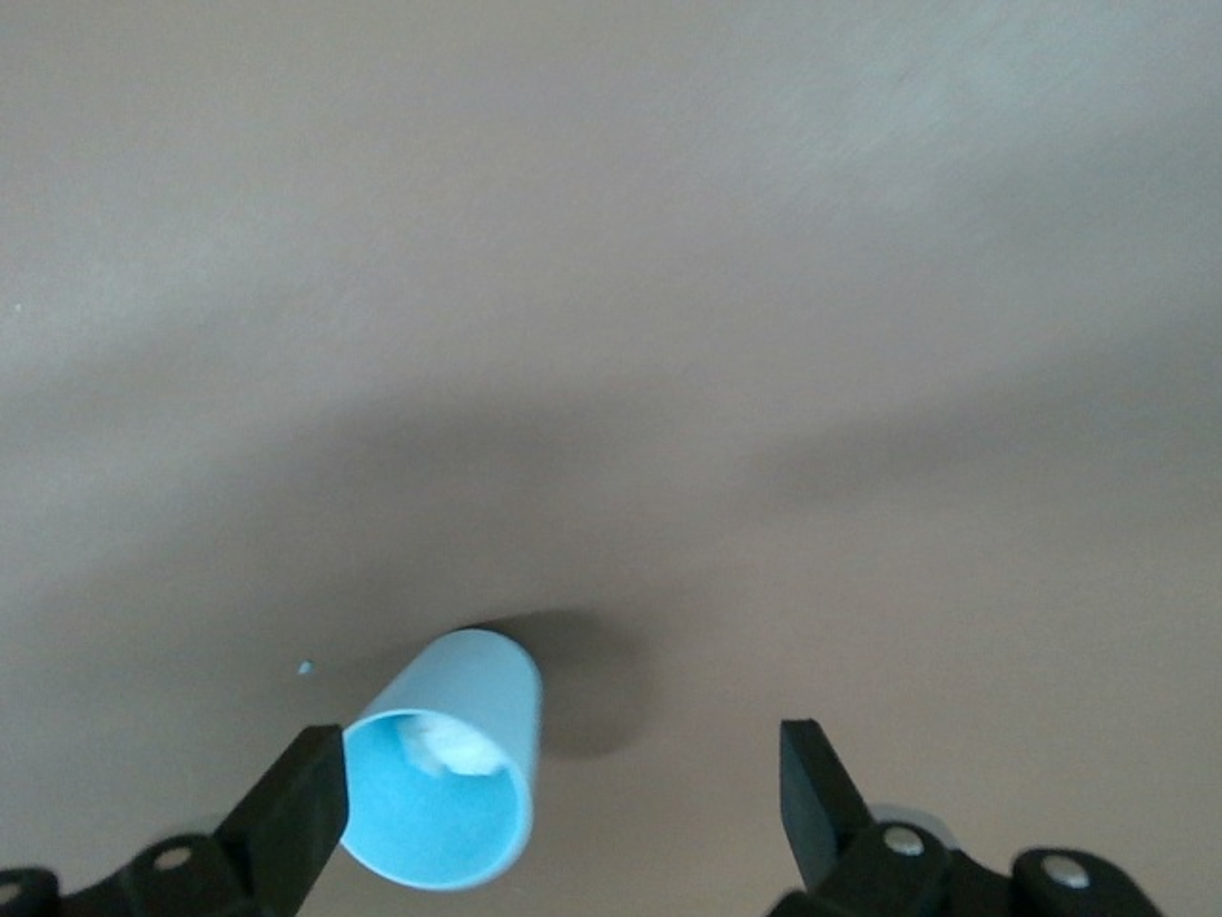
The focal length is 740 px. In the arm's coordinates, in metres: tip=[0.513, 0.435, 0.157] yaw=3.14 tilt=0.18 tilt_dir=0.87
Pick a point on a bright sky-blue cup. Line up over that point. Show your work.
Bright sky-blue cup: at (434, 826)
Spot straight below the gripper: (628, 510)
Error right in the image ≈ -0.070 m
Error up in the image ≈ -0.108 m
Image right, in the arm's axes = (cos(yaw), sin(yaw)) = (cos(3.14), sin(3.14)) = (-1.000, 0.002)
Image up, in the arm's axes = (-sin(yaw), cos(yaw)) = (-0.002, -1.000)
Move = error right * image right + error up * image up = -0.070 * (-1.000, 0.002) + (-0.108) * (-0.002, -1.000) = (0.070, 0.108) m
Target = tip + move = (0.513, 0.435) + (0.070, 0.108) = (0.583, 0.543) m
Length of the move = sqrt(0.070^2 + 0.108^2) = 0.129 m
Lined up before the move (within 0.02 m)? 0.129 >= 0.02, so no
